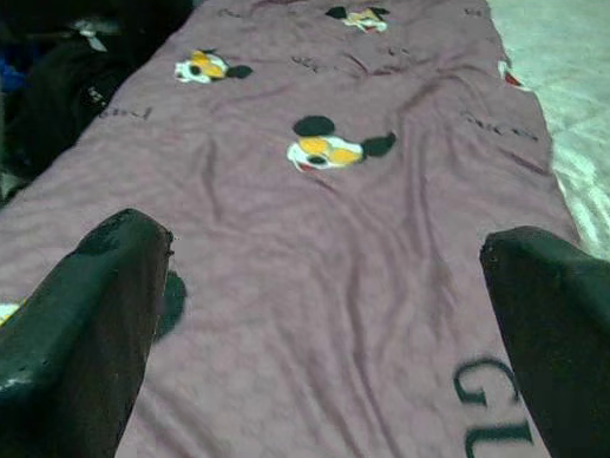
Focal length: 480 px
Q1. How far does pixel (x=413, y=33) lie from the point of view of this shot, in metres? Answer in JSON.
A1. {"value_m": 0.873}

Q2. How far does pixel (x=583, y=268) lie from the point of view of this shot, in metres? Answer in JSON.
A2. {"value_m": 0.075}

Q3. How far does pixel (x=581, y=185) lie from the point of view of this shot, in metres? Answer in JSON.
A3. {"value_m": 0.551}

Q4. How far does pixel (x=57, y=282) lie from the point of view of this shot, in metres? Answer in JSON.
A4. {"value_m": 0.067}

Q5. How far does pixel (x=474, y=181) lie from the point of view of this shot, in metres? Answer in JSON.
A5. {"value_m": 0.524}

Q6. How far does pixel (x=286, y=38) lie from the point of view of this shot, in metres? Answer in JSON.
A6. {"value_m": 0.868}

